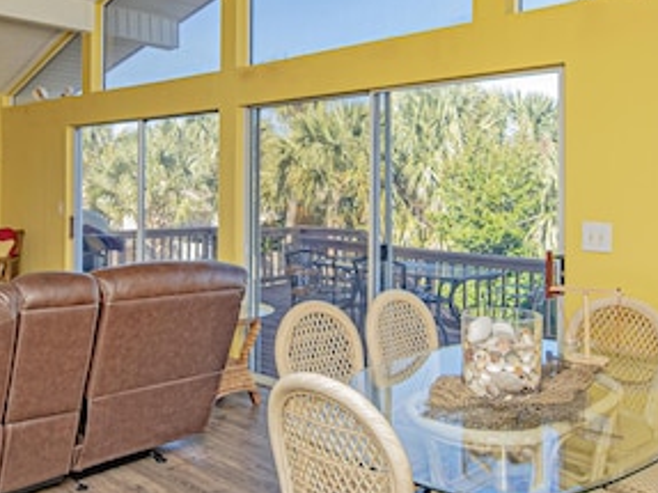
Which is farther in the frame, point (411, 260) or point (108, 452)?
point (411, 260)

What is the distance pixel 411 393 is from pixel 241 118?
305 centimetres

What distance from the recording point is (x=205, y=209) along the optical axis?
5.31 metres

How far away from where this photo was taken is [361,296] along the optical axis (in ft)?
14.3

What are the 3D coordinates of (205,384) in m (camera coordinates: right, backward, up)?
(-0.64, -3.54, -0.69)

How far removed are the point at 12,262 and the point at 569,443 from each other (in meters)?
6.40

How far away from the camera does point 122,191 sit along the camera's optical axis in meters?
6.07

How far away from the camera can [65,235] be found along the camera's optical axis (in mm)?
6580

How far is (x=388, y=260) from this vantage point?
419 cm

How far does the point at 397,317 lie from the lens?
3.07m

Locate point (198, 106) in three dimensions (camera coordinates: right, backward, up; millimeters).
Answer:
(-1026, -5188, 1102)

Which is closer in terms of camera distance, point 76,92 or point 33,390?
point 33,390

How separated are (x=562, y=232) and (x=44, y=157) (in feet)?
17.8

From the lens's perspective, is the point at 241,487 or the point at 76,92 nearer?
the point at 241,487

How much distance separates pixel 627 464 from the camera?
1834mm

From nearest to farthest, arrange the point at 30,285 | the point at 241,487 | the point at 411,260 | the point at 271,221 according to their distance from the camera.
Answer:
the point at 30,285 < the point at 241,487 < the point at 411,260 < the point at 271,221

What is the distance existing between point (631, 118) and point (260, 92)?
2.53 metres

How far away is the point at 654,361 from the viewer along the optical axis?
2.75m

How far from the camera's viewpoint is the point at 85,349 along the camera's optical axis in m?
2.88

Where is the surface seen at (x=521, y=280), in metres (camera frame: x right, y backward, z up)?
(0.99, -3.61, -0.16)

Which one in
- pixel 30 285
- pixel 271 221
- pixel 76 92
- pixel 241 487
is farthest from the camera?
pixel 76 92

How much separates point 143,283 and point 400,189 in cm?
174

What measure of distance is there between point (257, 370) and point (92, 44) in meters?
3.65
